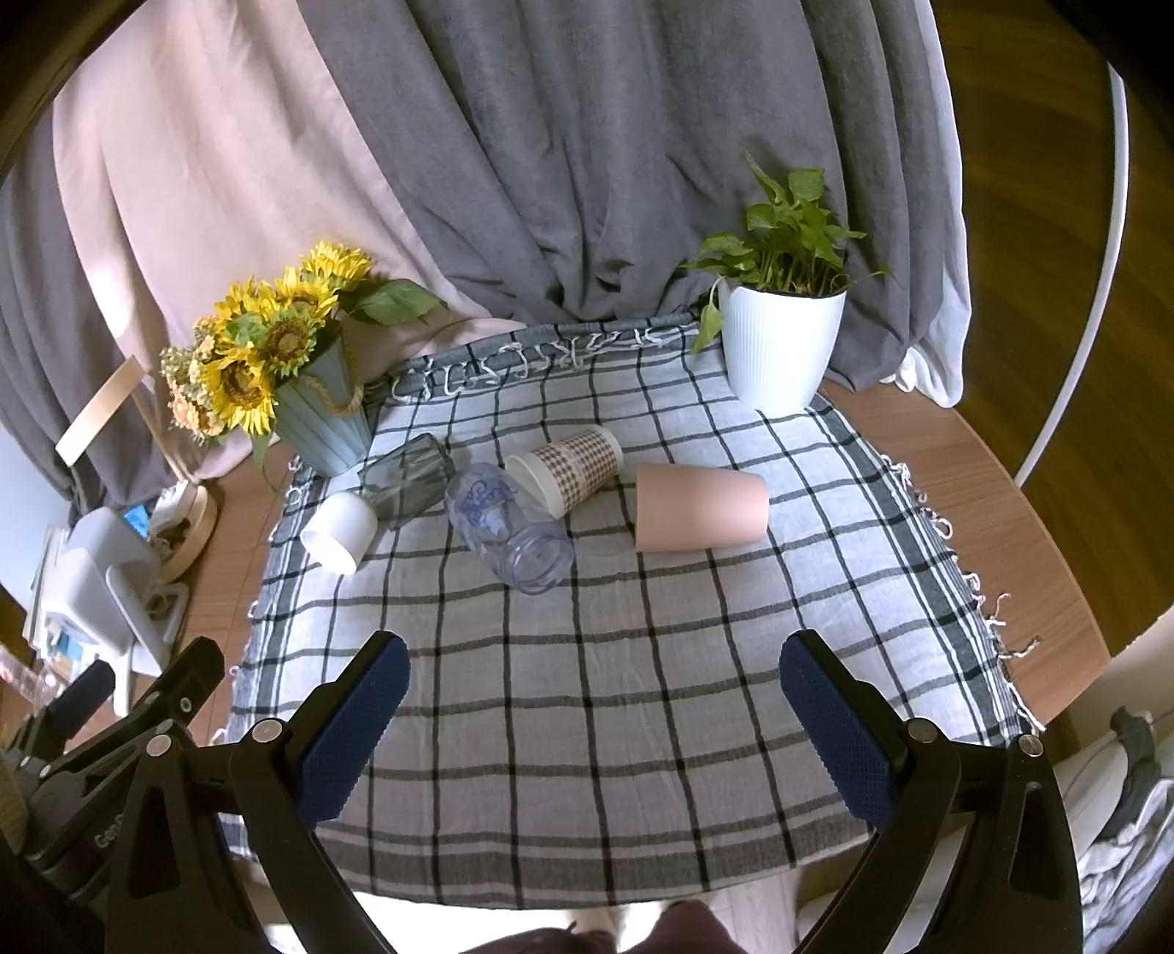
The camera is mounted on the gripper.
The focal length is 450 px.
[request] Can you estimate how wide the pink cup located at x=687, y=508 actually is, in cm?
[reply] about 6.6 centimeters
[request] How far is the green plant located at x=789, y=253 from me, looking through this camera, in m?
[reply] about 0.394 meters
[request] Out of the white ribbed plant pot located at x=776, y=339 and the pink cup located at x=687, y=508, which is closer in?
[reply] the pink cup
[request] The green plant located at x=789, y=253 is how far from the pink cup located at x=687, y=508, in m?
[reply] about 0.306 meters
